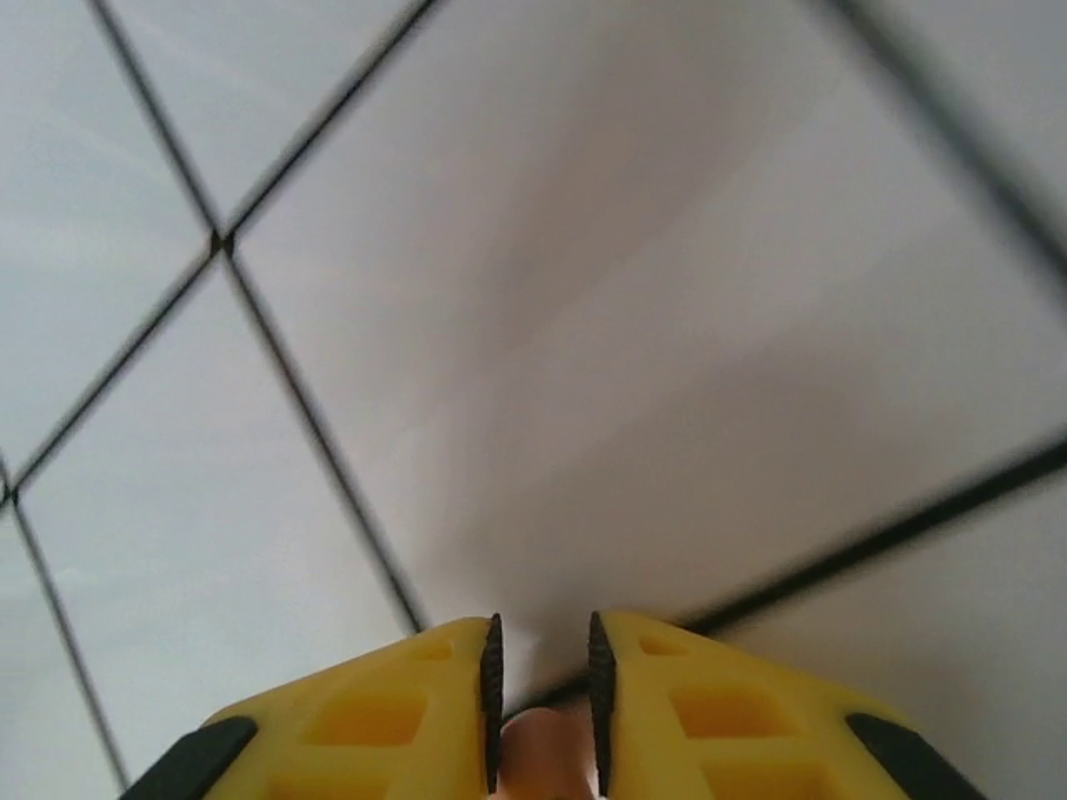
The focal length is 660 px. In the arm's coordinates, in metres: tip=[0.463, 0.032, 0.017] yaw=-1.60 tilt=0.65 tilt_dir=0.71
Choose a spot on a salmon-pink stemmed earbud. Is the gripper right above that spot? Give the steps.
Salmon-pink stemmed earbud: at (537, 755)
Where the gripper would land: (564, 637)
Gap right in the image ≈ -0.001 m
Gap up in the image ≈ -0.015 m
Image right, in the arm's axes = (cos(yaw), sin(yaw)) = (cos(-1.60), sin(-1.60)) = (-0.029, -1.000)
Image up, in the arm's axes = (-sin(yaw), cos(yaw)) = (1.000, -0.029)
Move = gap right × image right + gap up × image up = -0.001 × (-0.029, -1.000) + (-0.015) × (1.000, -0.029) = (-0.015, 0.001) m
New position = tip + move = (0.463, 0.032) + (-0.015, 0.001) = (0.448, 0.033) m
Distance to move = √((-0.015)² + 0.001²) = 0.015 m
Lined up (within 0.02 m)? 0.015 < 0.02, so yes
